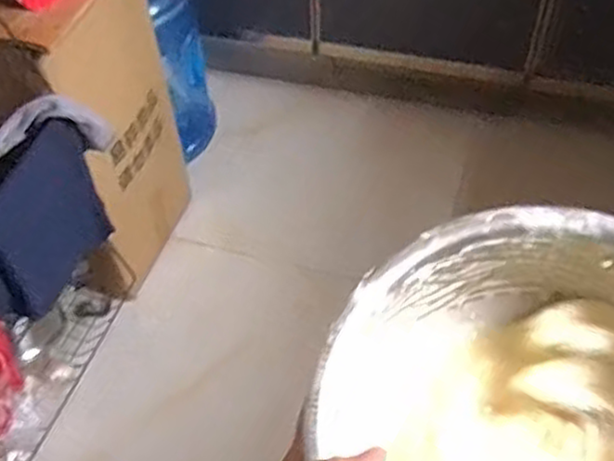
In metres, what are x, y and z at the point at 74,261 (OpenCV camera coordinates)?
(-0.311, 0.042, 0.958)

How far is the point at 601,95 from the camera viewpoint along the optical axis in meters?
1.193

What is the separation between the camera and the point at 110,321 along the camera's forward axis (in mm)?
1142

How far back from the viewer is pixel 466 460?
0.359 metres

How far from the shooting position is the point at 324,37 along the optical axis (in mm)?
1349

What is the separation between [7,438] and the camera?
39.74 inches

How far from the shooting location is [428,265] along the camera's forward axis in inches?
14.00

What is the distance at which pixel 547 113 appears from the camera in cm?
124.9

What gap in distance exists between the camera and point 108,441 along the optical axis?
1068 millimetres

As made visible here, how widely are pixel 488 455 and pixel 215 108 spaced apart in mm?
1127

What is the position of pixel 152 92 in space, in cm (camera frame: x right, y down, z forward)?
(-23.7, -20.9, 111.4)

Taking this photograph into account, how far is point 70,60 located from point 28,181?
16.3 centimetres

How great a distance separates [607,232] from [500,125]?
0.975 meters

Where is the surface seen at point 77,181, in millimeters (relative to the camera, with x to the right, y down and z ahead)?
(-288, -60, 901)

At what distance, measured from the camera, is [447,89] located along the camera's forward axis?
4.317 feet

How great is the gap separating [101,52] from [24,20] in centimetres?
11.0
